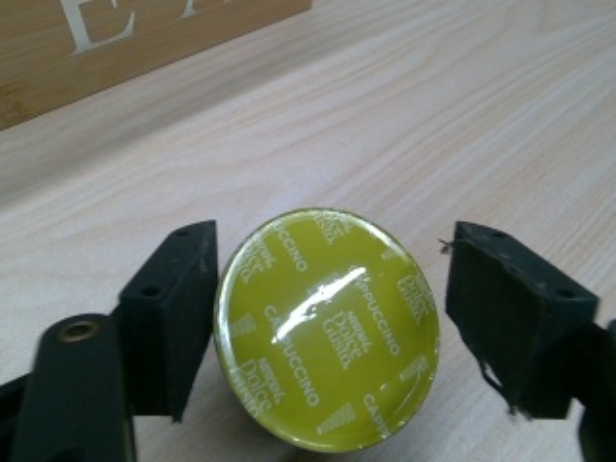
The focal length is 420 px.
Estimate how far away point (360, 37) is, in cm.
21.6
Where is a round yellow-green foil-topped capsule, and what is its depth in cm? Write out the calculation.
Position in the image: (328, 333)
Edges: (216, 331), (437, 331)
Apparent size = 437 - 216 = 221 px
Real size: about 4.4 cm
Distance = focal length * real size / apparent size = 420 * 4.4 / 221 = 8.4 cm
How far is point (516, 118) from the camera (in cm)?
19.5
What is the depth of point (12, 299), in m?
0.12
